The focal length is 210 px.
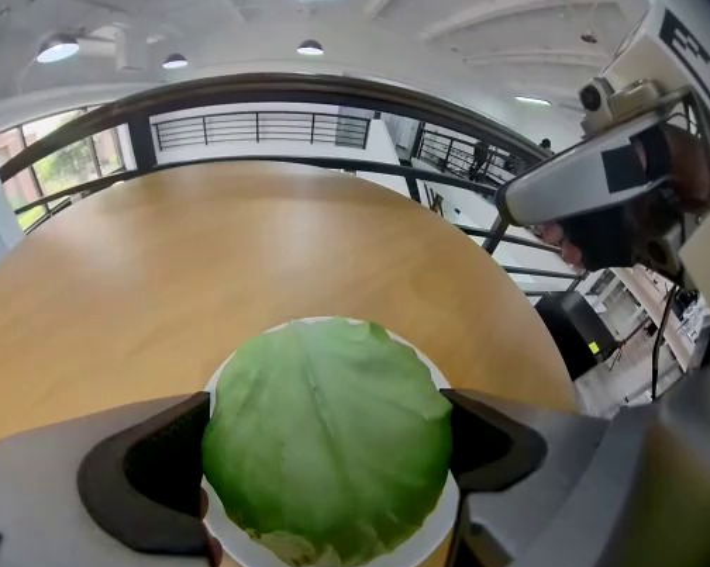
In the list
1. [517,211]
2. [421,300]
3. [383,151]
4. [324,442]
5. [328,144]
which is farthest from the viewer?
[328,144]

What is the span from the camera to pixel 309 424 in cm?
6.6

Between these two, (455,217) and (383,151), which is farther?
(383,151)

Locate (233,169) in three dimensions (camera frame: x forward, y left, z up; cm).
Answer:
(42.9, 28.7, 28.2)

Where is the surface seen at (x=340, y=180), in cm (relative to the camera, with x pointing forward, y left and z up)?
(43.2, 2.8, 22.2)

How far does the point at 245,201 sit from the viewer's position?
29.7 centimetres

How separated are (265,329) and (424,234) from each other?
0.255 meters

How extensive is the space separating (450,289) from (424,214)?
0.636 ft

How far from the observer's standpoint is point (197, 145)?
448.2 cm

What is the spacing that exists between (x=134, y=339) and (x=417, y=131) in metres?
7.239

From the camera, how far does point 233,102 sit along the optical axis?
397 millimetres

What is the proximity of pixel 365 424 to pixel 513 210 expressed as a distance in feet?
0.407

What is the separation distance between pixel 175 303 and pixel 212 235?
110mm

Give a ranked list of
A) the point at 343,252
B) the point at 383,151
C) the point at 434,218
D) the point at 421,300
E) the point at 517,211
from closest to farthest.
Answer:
the point at 517,211 < the point at 421,300 < the point at 343,252 < the point at 434,218 < the point at 383,151

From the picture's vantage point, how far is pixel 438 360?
151mm

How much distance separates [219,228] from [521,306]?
1.246 ft

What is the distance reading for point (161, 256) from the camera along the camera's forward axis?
17.7 cm

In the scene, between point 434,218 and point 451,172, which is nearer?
point 434,218

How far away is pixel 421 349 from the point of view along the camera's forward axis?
15.6cm

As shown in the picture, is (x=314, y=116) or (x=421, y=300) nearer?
(x=421, y=300)

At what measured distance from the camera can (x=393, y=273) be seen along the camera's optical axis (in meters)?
0.220

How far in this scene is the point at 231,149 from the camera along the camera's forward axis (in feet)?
14.447

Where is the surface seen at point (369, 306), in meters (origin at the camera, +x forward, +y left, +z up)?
(0.180, -0.013, -0.019)
